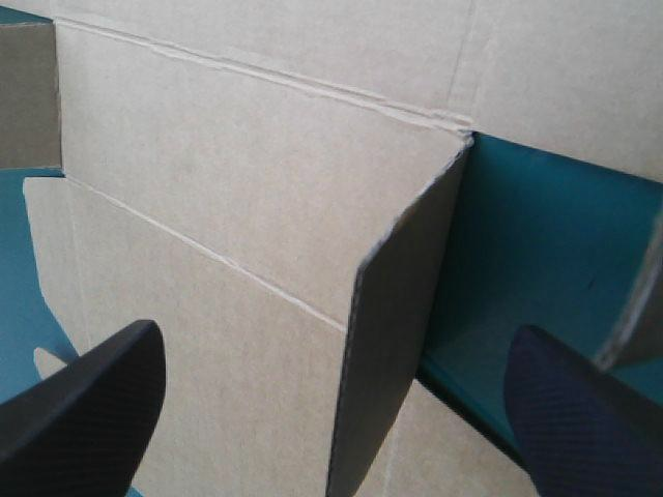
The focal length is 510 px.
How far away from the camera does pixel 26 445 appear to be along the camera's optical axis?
0.230 ft

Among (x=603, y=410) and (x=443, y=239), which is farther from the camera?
(x=443, y=239)

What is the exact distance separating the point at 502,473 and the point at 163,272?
8.74 inches

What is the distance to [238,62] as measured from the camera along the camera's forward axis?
0.231 meters

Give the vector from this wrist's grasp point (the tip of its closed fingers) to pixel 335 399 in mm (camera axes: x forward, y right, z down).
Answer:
(126, 1, 53)

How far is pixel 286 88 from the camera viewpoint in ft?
0.709

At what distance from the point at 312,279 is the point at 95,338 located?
0.885ft

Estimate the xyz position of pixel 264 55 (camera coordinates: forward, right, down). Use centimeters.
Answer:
(21.9, -2.8, -7.2)

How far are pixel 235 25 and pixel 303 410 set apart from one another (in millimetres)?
192

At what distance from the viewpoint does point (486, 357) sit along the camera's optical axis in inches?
7.42

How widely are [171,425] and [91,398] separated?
1.042 ft

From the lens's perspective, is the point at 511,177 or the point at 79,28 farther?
the point at 79,28

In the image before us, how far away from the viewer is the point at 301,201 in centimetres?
22.6

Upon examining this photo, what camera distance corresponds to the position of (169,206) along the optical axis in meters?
0.298

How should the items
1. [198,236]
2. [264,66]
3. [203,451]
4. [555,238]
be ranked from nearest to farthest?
[555,238]
[264,66]
[198,236]
[203,451]

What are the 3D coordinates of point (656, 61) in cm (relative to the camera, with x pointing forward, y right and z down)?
(12.9, 8.2, -4.1)

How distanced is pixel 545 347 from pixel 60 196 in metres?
0.380

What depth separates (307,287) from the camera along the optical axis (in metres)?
0.240

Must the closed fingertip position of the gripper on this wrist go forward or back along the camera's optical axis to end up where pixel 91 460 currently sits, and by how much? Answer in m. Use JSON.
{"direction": "back", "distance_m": 0.033}

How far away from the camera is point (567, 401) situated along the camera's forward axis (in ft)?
0.311

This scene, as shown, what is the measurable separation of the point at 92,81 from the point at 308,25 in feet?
0.585

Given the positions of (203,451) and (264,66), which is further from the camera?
(203,451)

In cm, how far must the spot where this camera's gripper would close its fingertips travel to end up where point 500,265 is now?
7.9

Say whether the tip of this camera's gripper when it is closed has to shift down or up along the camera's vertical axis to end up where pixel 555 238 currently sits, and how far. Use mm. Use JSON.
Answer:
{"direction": "up", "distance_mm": 28}

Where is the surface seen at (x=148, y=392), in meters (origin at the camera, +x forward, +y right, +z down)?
(0.112, -0.039, 0.037)

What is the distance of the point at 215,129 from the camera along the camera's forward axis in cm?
25.3

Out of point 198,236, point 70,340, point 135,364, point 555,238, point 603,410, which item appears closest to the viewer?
point 603,410
